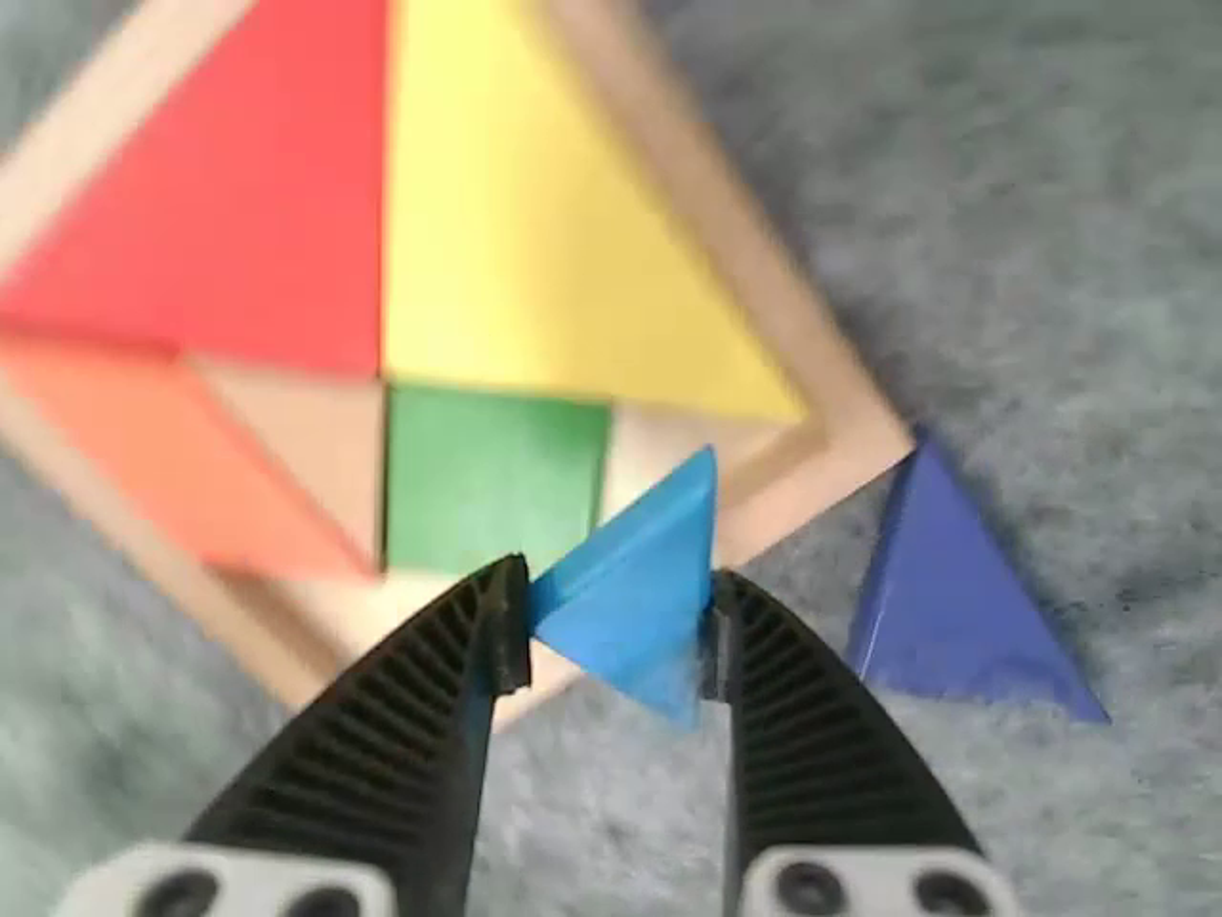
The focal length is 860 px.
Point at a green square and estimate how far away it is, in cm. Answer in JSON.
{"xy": [493, 478], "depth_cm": 15.1}
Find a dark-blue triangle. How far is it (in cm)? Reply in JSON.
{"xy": [955, 595], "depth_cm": 14.9}
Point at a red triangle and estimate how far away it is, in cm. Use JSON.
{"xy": [230, 191], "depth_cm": 13.7}
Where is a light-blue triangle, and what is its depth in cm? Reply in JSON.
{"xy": [632, 583], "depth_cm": 11.1}
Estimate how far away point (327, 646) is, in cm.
17.9
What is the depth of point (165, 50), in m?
0.130
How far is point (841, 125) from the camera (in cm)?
13.0
